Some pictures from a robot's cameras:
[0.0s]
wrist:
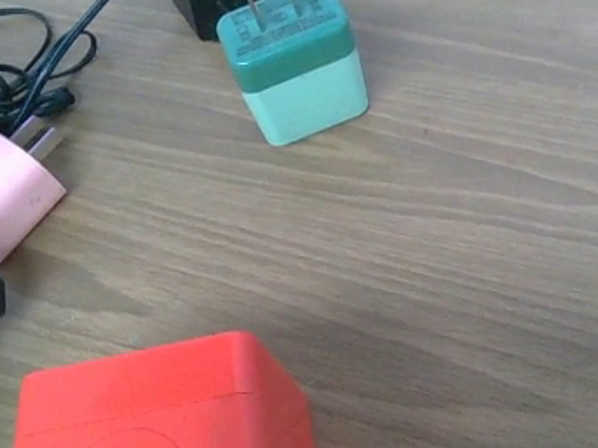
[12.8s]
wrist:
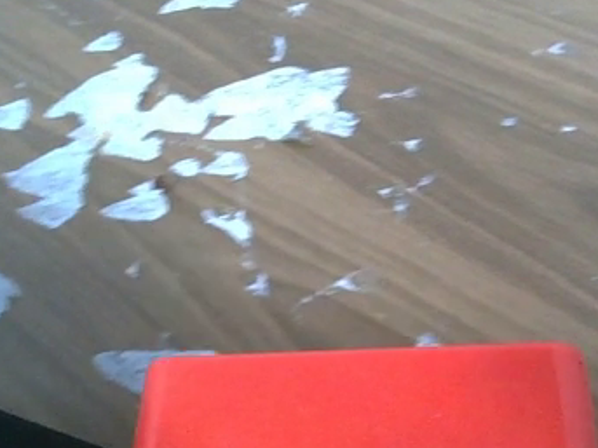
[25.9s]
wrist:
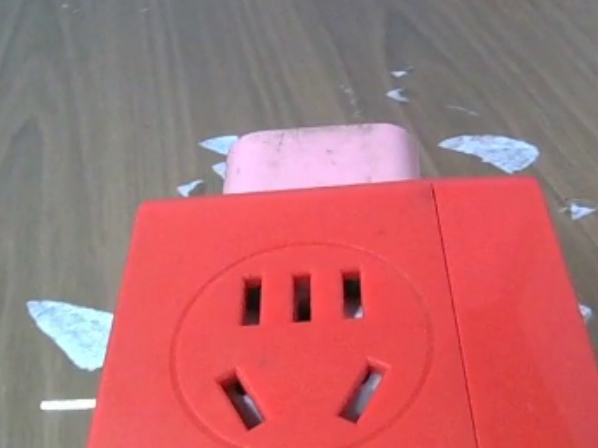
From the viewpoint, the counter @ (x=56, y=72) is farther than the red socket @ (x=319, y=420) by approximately 19.6cm.
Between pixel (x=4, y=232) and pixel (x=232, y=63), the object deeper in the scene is pixel (x=232, y=63).
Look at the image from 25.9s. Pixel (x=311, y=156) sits 11.6cm from the camera.
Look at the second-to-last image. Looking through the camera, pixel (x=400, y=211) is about 17.1cm away.
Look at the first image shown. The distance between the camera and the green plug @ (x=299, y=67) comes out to 22.5cm.
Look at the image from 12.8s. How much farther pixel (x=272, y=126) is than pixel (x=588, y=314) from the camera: 4.9cm.
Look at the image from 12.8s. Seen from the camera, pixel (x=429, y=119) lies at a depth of 18.4cm.
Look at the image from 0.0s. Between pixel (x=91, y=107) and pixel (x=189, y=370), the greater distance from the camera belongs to pixel (x=91, y=107).
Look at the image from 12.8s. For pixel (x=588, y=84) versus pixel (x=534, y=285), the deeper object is pixel (x=588, y=84).
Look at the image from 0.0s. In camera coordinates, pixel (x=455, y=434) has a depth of 18.8cm.
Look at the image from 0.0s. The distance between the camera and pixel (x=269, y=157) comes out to 25.6cm.
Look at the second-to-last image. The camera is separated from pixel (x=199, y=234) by 18.1cm.
